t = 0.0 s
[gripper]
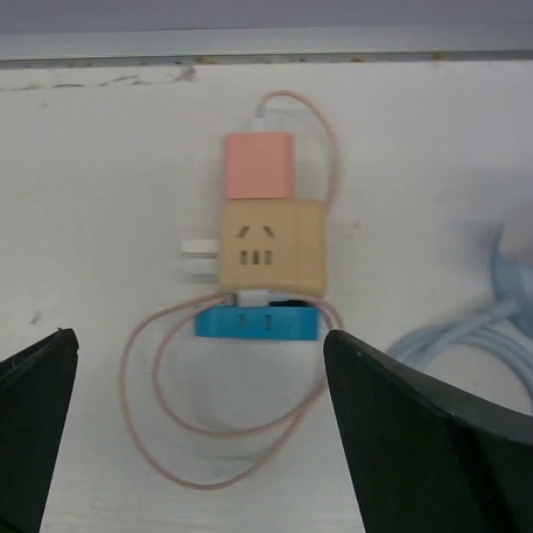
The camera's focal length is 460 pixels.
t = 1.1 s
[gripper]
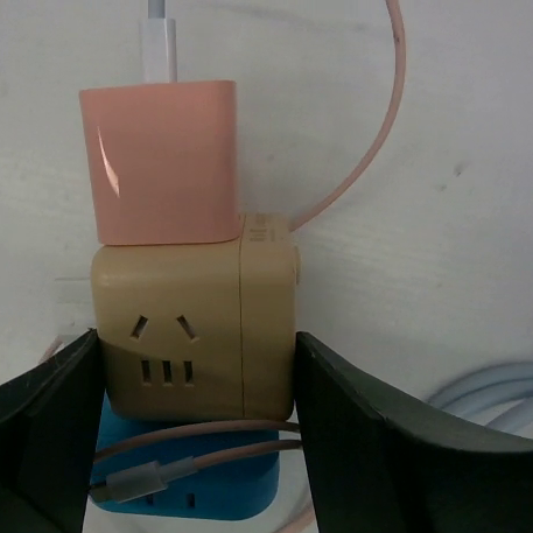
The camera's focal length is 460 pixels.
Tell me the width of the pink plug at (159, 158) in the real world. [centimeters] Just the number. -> 4.0
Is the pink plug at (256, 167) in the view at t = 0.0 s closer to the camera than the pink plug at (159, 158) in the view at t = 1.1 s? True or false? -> False
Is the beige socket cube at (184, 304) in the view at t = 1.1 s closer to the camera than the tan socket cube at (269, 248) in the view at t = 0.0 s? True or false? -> True
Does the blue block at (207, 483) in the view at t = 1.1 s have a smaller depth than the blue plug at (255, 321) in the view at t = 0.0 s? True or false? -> True
